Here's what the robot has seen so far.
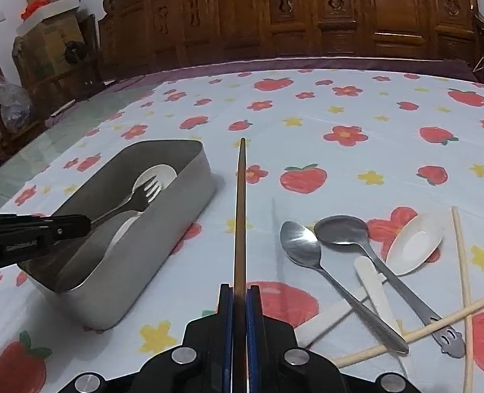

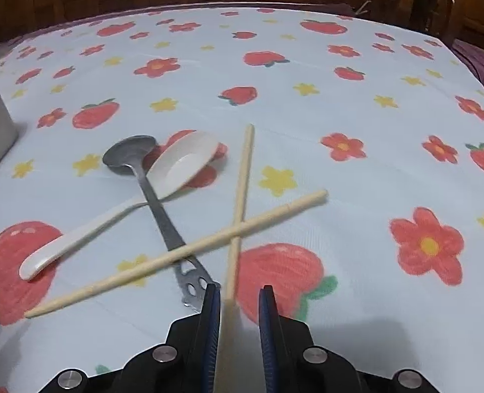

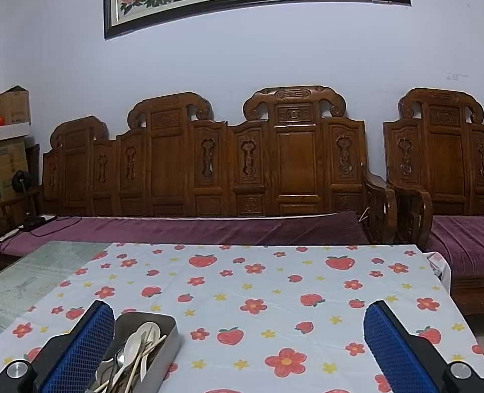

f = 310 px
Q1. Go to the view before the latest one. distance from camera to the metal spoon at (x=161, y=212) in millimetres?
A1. 184 mm

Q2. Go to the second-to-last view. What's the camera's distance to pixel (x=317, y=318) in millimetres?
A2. 139 mm

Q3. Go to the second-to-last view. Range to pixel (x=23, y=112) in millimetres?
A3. 303 mm

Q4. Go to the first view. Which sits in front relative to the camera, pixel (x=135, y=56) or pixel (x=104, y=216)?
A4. pixel (x=104, y=216)

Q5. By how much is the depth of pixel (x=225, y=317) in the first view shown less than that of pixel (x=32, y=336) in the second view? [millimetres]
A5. 32 mm

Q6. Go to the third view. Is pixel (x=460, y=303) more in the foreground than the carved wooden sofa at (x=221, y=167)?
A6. yes

